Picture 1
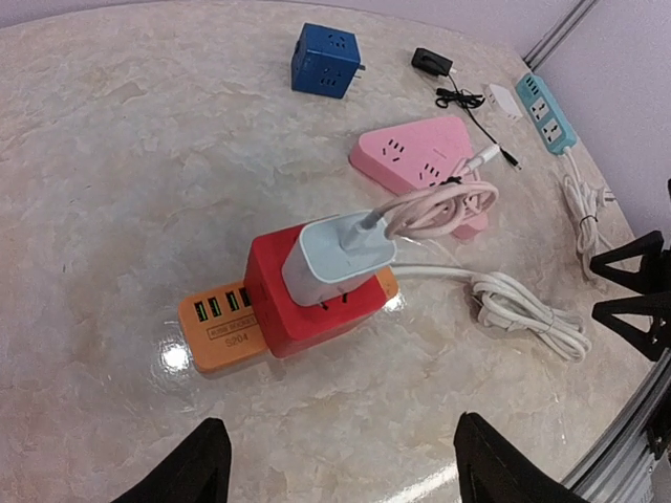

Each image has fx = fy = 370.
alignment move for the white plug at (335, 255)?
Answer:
Approximately 0.0 in to the left and 0.7 in up.
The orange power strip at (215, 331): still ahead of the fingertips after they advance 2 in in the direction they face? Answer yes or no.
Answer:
yes
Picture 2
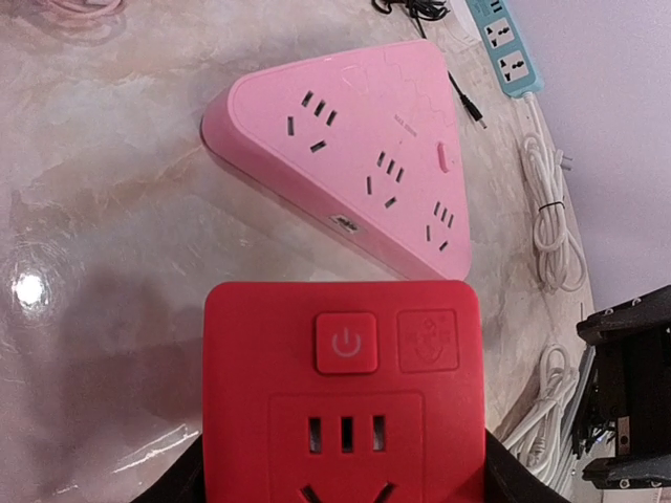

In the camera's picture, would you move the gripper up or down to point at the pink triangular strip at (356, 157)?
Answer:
It's up.
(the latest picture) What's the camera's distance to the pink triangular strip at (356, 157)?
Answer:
Its depth is about 5.8 in.
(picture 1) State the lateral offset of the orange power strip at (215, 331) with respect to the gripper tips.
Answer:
3.0 in to the left to line up with the orange power strip at (215, 331).
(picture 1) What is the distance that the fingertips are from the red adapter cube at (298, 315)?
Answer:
3.6 in, roughly.
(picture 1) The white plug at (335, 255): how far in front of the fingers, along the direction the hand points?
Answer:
2.9 in in the pointing direction.
